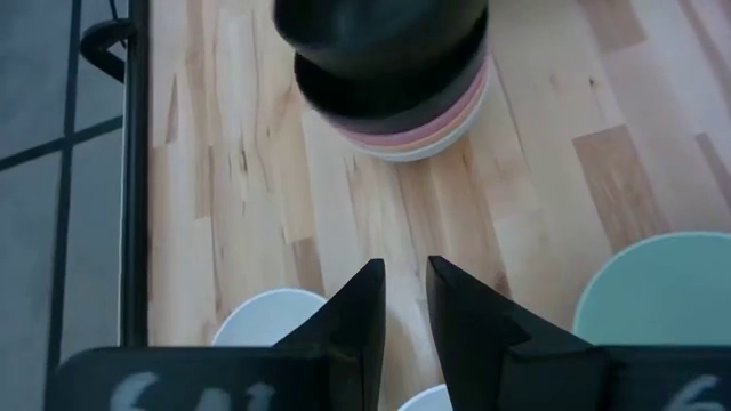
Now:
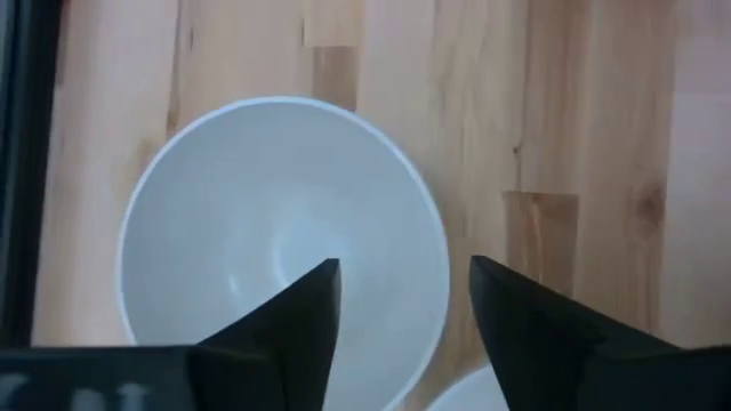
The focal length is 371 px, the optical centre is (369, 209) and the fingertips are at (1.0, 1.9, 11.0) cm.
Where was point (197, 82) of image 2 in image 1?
[229, 279]
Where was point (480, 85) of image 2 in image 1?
[386, 240]
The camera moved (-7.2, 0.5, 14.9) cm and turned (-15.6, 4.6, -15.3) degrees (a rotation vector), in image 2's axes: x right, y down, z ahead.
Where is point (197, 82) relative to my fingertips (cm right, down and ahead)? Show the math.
Match in image 1: (229, 279)
Lens distortion: small
Without the rotation = (229, 279) rotated by (15.6, -4.6, 15.3) degrees = (194, 134)
Parallax in y = 134 − 82 = 52 px
Pixels from centre = 134 − 209 = -75 px
Depth = (focal length × move down − pixels from centre × move ahead) / parallax = (371 × 0.5 − (-75) × 14.9) / 52 = (185.5 − (-1117.5)) / 52 = 1303 / 52 = 25.1 cm
Right of the camera = (x − centre x) × depth / focal length = (197 − 369) × 25.1 / 371 = -11.6 cm
Down from the camera = (y − centre y) × depth / focal length = (82 − 209) × 25.1 / 371 = -8.6 cm
From the fingertips = (right, down, depth) − fingertips = (-11.6, -8.6, 25.1) − (1.0, 1.9, 11.0) = (-12.6, -10.5, 14.1) cm
If I closed now, would that point be between the fingertips? no
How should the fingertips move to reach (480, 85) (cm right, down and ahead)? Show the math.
Match in image 1: (386, 240)
Lens distortion: small
Without the rotation = (386, 240) rotated by (15.6, -4.6, 15.3) degrees = (361, 139)
Parallax in x = 361 − 480 = -119 px
Pixels from centre = 361 − 369 = -8 px
Depth = (focal length × move right − pixels from centre × move ahead) / parallax = (371 × (-7.2) − (-8) × 14.9) / (-119) = (-2671.2 − (-119.2)) / (-119) = -2552 / (-119) = 21.4 cm
Right of the camera = (x − centre x) × depth / focal length = (480 − 369) × 21.4 / 371 = 6.4 cm
Down from the camera = (y − centre y) × depth / focal length = (85 − 209) × 21.4 / 371 = -7.2 cm
From the fingertips = (right, down, depth) − fingertips = (6.4, -7.2, 21.4) − (1.0, 1.9, 11.0) = (5.4, -9.1, 10.4) cm
If I closed now, would that point be between the fingertips? no
